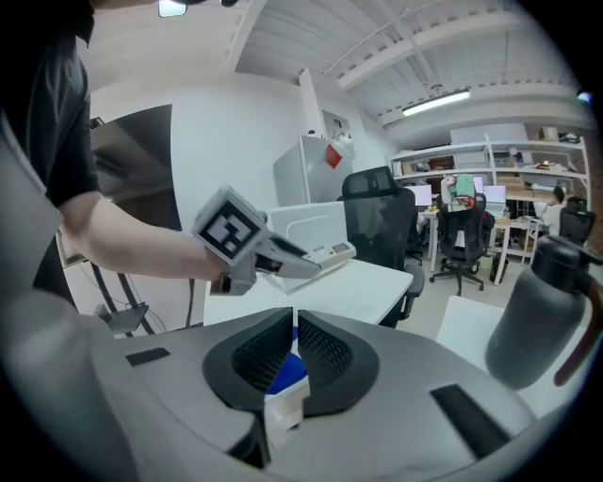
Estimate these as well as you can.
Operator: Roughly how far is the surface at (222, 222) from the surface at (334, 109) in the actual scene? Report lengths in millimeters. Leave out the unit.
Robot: 2076
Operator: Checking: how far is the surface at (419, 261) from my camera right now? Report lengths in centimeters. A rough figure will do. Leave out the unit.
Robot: 182
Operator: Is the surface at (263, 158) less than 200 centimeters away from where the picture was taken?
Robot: yes
